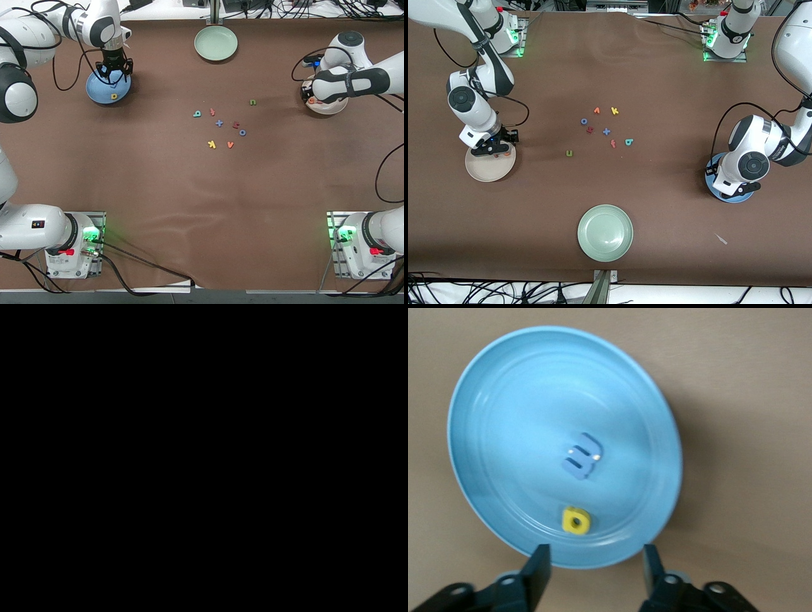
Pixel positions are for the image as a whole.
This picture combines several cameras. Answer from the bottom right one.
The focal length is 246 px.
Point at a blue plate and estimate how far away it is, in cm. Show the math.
Pixel: (503, 390)
Endpoints: (475, 357), (654, 538)
Span in pixels = √((654 − 475)² + (538 − 357)²) = 255 px
Real span ≈ 19.2 cm
Distance = focal length × real span ÷ span in pixels = 246 × 19.2 ÷ 255 = 18.5 cm
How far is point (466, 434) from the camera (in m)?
0.210
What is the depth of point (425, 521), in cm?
28.0
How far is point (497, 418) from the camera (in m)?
0.207
